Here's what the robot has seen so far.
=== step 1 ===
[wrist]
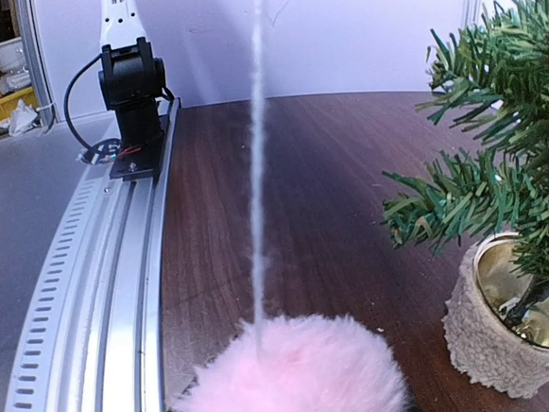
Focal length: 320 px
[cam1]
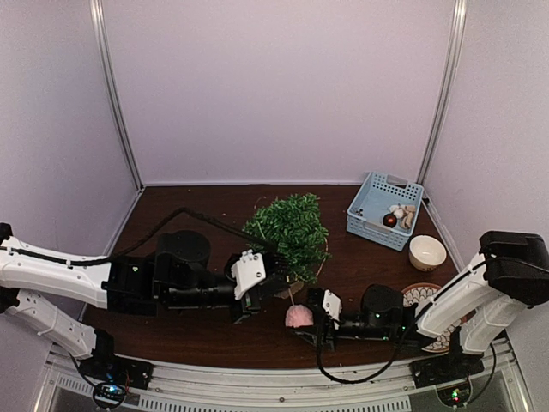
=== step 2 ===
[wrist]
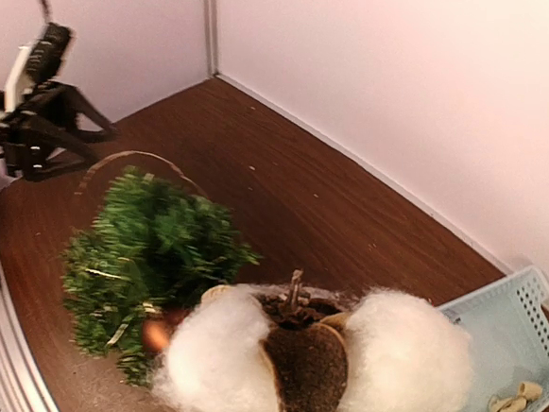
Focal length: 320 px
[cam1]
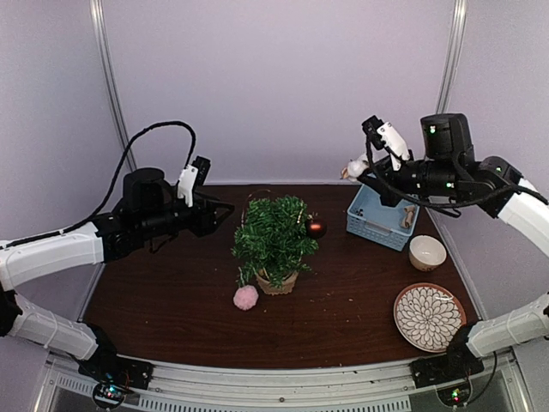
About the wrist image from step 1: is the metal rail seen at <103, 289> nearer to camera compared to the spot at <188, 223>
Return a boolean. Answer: True
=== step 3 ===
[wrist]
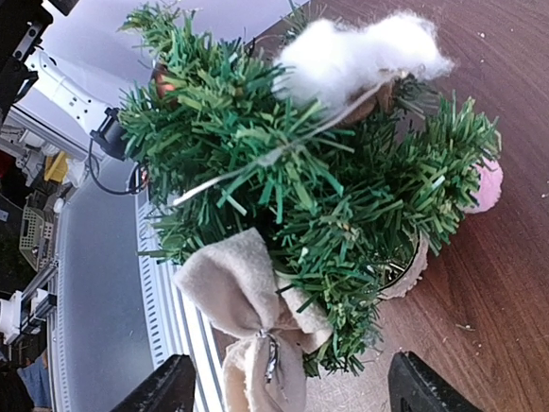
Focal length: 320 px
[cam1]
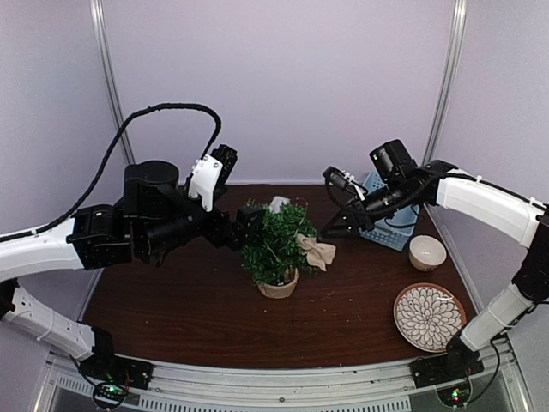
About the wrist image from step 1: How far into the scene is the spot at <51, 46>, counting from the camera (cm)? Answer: 48.5 cm
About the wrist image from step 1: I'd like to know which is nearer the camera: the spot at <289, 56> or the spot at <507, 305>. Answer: The spot at <507, 305>
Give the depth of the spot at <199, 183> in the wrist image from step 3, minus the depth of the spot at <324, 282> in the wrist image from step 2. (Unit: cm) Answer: -35.0 cm
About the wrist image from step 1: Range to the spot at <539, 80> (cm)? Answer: 8.5 cm
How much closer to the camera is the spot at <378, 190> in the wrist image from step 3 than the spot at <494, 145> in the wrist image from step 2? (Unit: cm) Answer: 33.3 cm
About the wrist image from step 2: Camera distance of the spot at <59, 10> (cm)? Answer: 48.7 cm
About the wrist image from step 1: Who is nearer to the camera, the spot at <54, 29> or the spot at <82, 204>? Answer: The spot at <82, 204>
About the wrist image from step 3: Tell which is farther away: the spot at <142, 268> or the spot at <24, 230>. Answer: The spot at <24, 230>
